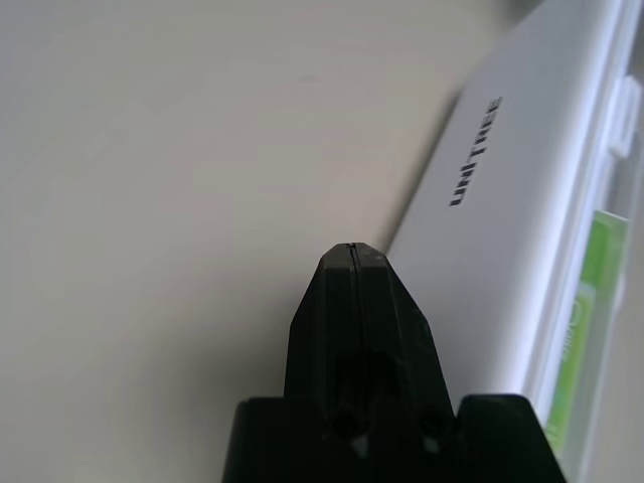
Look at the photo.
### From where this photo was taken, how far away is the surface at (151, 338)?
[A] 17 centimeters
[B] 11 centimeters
A

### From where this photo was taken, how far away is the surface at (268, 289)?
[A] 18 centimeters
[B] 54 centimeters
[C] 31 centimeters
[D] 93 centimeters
A

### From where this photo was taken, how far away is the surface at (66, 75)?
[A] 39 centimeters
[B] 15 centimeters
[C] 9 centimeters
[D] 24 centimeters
D

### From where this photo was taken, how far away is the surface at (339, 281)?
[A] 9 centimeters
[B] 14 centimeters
A

